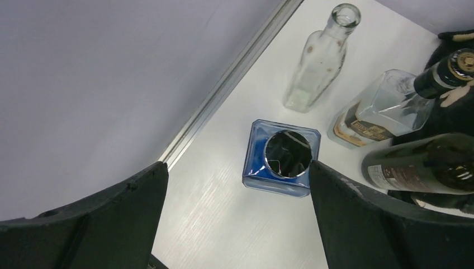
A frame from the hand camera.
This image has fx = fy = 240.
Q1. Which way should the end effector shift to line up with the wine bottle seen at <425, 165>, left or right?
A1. Right.

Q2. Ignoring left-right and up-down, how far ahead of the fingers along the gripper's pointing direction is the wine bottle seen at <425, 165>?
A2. 3 in.

